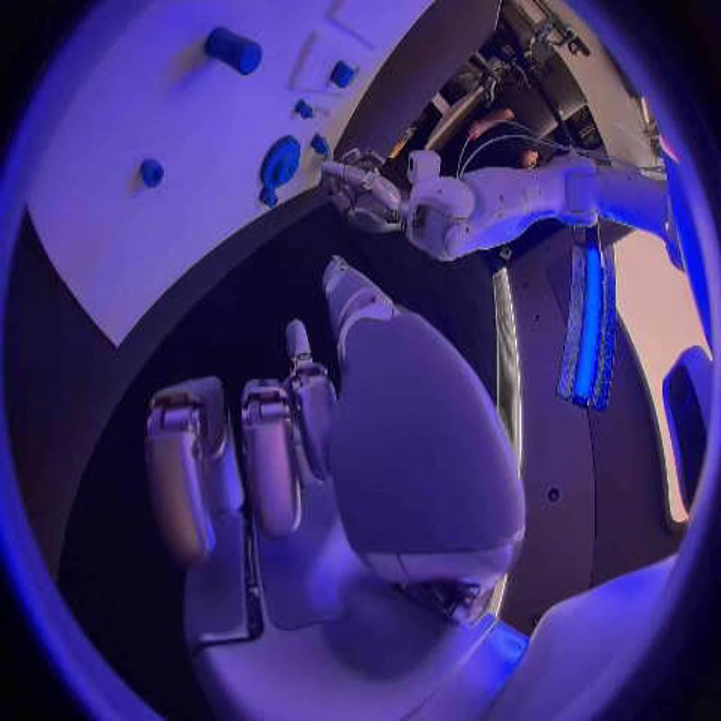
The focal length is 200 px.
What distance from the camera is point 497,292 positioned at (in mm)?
2241

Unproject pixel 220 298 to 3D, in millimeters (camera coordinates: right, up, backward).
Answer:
(-230, 86, -296)

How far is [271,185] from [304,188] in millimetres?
130

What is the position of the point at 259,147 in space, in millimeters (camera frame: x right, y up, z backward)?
(-102, 181, -155)

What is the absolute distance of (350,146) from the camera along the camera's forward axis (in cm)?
34.0

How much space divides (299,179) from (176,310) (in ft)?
0.824

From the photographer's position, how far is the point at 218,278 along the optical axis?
0.937 feet

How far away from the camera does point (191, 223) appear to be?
14.5cm

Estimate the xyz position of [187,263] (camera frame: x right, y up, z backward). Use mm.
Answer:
(-195, 91, -177)

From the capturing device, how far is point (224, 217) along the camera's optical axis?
0.189 m

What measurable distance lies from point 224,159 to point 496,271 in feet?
10.823

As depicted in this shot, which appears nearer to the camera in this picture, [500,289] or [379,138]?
[379,138]

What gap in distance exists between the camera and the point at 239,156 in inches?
5.60

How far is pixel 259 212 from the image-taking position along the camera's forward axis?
24.8cm

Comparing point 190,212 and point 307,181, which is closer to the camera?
point 190,212

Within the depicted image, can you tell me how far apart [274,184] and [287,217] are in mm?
198

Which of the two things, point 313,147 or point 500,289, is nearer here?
point 313,147

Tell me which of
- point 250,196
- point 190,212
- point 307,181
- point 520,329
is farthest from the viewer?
point 520,329

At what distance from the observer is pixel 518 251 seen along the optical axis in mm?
2194

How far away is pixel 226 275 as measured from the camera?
0.305 metres

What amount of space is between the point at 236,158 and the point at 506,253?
3.301 metres

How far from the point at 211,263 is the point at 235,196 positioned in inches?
4.41

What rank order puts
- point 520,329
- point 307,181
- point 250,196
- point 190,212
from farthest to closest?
point 520,329 → point 307,181 → point 250,196 → point 190,212
